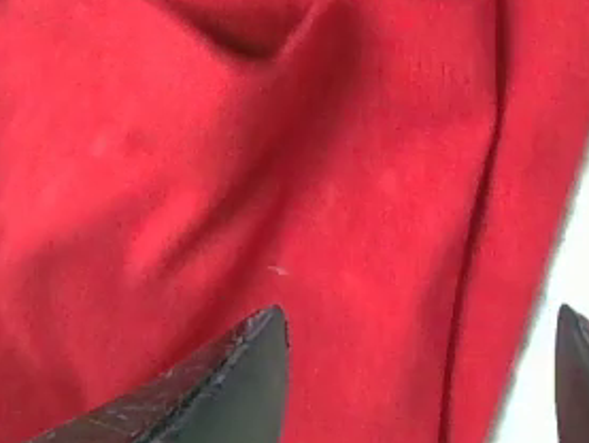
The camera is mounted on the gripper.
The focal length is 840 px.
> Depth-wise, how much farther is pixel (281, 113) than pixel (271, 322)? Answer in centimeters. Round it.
9 centimeters
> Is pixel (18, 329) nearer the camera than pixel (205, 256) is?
no
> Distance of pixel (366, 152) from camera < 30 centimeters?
yes
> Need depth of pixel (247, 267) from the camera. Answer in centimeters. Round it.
25 centimeters
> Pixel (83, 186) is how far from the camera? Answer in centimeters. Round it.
25 centimeters
